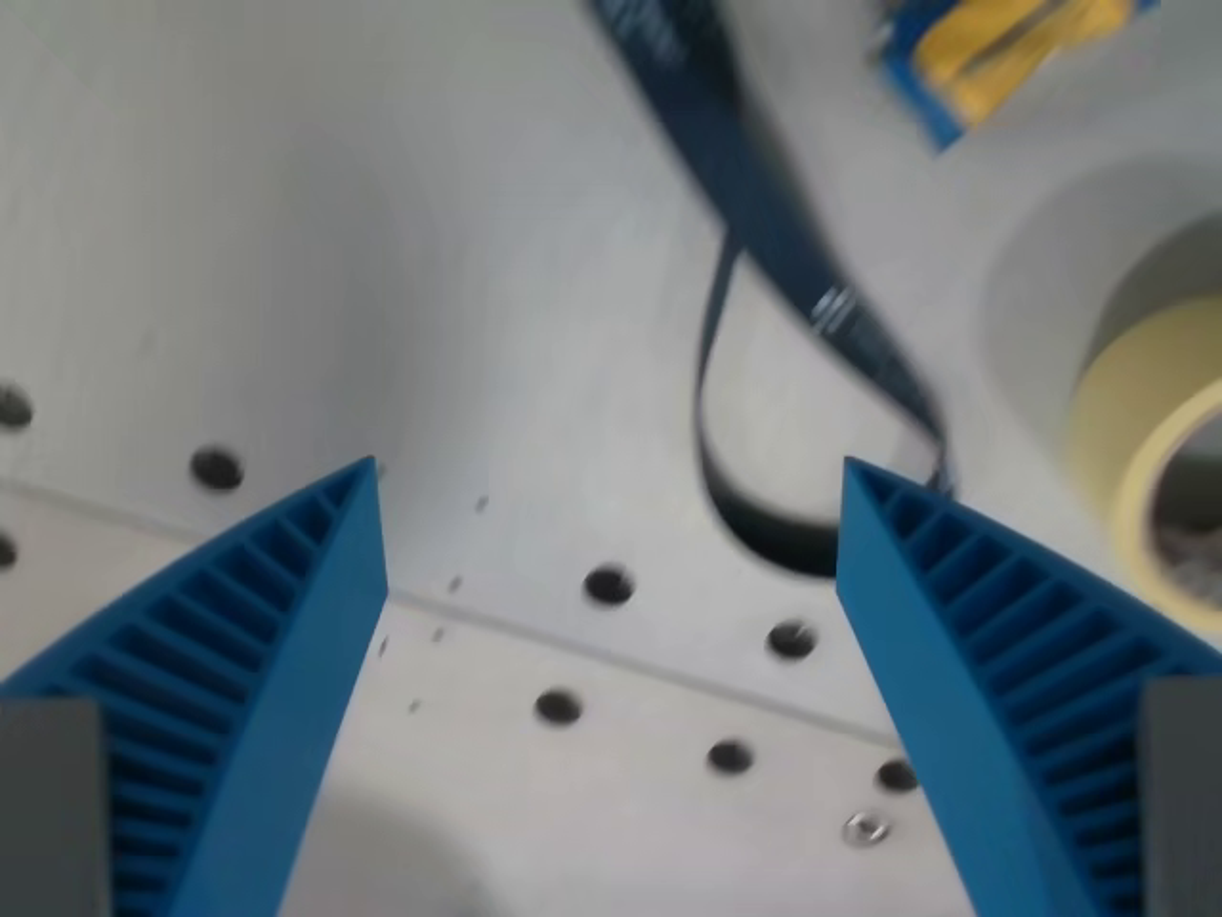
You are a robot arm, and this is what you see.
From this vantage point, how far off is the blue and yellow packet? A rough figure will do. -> Roughly 291 millimeters.
